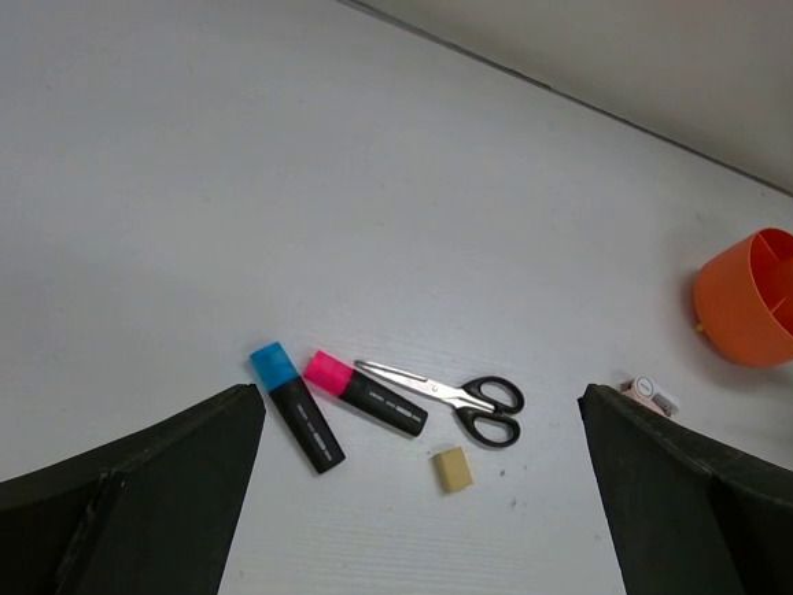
How distant is the blue marker at pixel (295,405) from the gripper fingertips?
1) 188 mm
2) 269 mm
3) 385 mm
4) 551 mm
2)
